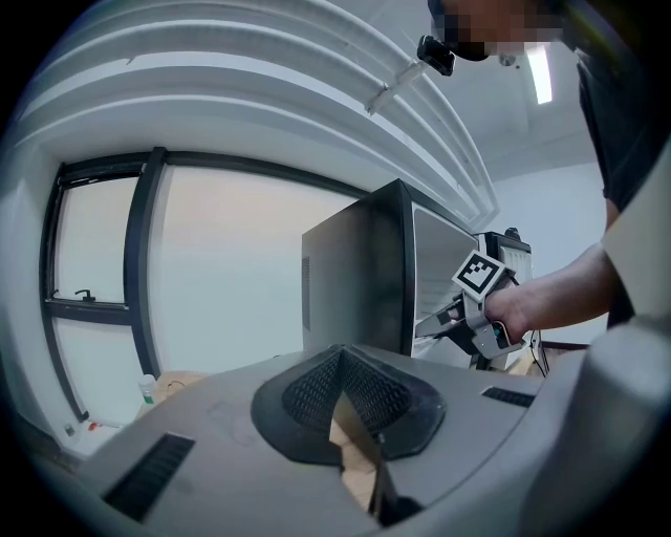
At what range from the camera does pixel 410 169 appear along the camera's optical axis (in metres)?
1.129

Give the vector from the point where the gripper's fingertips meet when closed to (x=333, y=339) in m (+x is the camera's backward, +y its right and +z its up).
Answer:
(-0.180, -0.015, -0.085)

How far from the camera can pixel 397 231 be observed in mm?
172

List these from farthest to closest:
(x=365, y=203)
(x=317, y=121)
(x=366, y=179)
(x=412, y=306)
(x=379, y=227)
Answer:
(x=366, y=179) → (x=317, y=121) → (x=365, y=203) → (x=379, y=227) → (x=412, y=306)

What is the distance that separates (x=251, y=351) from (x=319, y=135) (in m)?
1.243

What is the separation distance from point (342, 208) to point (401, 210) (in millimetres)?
1029

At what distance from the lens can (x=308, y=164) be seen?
2.876ft

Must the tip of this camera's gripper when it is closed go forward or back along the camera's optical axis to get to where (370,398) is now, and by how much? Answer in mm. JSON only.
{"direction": "back", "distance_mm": 34}

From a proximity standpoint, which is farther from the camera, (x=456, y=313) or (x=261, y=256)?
(x=261, y=256)

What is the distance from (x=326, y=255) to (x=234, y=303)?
2.315 feet

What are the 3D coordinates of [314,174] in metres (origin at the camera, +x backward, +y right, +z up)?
(-0.980, -0.161, 0.633)

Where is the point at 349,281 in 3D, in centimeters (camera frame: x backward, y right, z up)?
(-24.9, 1.9, -2.2)

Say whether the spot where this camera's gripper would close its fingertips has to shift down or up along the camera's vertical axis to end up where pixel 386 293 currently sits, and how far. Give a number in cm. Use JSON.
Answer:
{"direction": "up", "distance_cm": 2.3}

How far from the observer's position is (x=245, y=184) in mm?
785

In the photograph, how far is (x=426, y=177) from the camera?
1.250 m

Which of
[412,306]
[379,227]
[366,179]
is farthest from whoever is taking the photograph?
[366,179]

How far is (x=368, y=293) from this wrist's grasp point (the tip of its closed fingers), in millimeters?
109

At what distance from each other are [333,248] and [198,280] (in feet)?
2.603

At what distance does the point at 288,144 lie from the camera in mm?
695

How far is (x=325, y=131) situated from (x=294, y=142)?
19.6 centimetres

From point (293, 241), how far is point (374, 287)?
2.660ft

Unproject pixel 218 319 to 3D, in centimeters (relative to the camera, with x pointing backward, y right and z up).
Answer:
(-69.2, -62.2, -27.0)

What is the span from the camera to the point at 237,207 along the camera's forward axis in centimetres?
76.4

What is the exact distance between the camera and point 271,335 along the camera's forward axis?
826mm

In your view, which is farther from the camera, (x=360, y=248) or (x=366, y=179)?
(x=366, y=179)

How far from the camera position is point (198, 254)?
2.155 feet

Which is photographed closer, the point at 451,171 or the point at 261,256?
the point at 261,256
